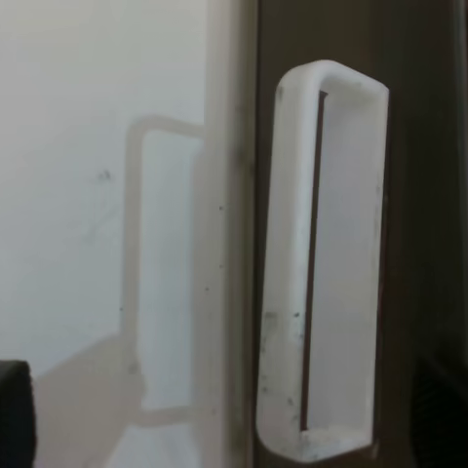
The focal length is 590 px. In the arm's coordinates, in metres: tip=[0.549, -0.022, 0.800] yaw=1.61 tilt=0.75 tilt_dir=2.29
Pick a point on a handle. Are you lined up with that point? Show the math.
Handle: pixel (302, 382)
Spot straight below the gripper: (67, 345)
Gap right in the image ≈ 0.031 m
Gap up in the image ≈ -0.004 m
Image right, in the arm's axes = (cos(yaw), sin(yaw)) = (cos(1.61), sin(1.61)) = (-0.039, 0.999)
Image up, in the arm's axes = (-sin(yaw), cos(yaw)) = (-0.999, -0.039)
Move = gap right × image right + gap up × image up = 0.031 × (-0.039, 0.999) + (-0.004) × (-0.999, -0.039) = (0.003, 0.031) m
New position = tip + move = (0.549, -0.022) + (0.003, 0.031) = (0.552, 0.009) m
Distance to move = √(0.003² + 0.031²) = 0.031 m
Lined up (within 0.02 m)? 0.031 ≥ 0.02, so no
